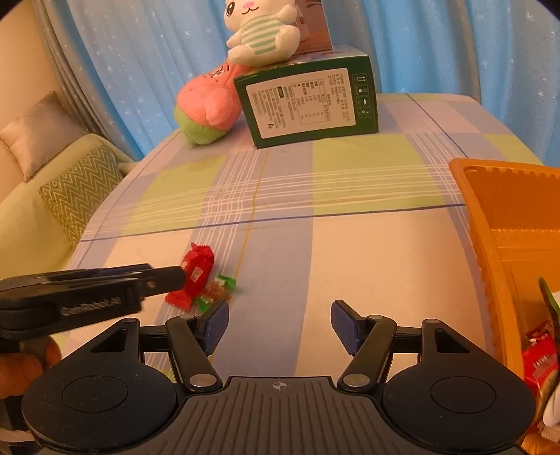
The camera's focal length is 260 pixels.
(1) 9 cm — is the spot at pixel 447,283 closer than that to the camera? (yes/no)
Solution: no
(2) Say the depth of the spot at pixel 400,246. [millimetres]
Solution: 224 mm
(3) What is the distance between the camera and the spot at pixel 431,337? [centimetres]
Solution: 7.2 cm
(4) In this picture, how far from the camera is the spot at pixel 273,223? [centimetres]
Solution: 28.8 cm
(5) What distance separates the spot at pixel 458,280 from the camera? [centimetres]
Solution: 18.4 cm
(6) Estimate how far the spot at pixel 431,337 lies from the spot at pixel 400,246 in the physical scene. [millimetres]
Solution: 167 mm
